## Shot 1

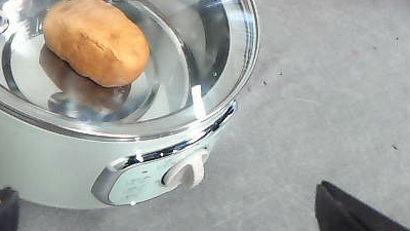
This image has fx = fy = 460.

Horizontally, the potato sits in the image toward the left.
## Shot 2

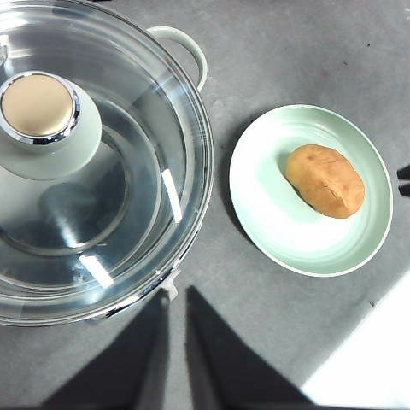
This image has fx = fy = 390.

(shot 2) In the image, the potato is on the right.
